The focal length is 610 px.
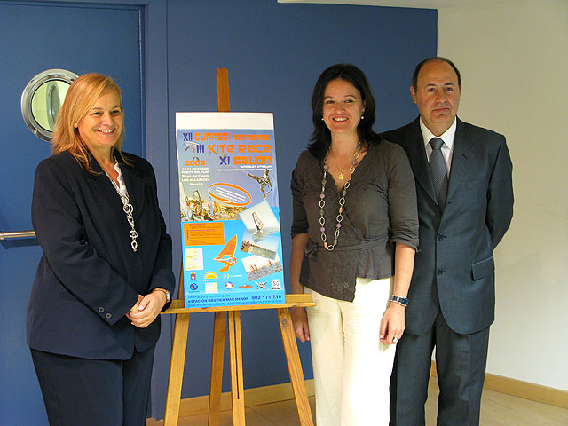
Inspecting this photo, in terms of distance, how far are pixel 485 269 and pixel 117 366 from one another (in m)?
1.47

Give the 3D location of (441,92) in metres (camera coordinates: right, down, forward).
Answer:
(0.65, -0.49, 2.51)

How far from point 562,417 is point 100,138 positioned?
3.01 m

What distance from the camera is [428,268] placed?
2.45 m

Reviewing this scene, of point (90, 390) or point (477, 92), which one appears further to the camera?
point (477, 92)

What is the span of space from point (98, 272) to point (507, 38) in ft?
9.94

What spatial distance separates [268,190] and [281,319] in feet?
1.71

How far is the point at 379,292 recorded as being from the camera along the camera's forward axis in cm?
230

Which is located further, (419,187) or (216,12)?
(216,12)

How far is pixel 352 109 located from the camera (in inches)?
92.4

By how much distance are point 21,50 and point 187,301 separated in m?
1.76

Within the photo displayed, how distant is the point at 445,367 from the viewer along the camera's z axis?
252cm

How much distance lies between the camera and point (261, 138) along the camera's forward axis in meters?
2.47

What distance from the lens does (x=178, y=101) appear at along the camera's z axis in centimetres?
347

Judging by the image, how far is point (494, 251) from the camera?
398 centimetres

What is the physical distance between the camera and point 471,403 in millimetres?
2508

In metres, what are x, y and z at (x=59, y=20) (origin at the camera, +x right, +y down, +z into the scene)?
(-1.19, -1.02, 3.24)

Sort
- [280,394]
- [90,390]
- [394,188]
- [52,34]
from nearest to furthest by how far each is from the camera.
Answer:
[90,390]
[394,188]
[52,34]
[280,394]

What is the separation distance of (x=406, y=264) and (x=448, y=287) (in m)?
0.26

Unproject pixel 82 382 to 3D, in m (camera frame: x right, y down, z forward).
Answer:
(-0.64, 0.54, 1.96)

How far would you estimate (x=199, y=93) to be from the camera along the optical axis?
351cm

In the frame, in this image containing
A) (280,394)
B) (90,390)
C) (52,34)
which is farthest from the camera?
(280,394)

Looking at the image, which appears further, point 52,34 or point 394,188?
point 52,34
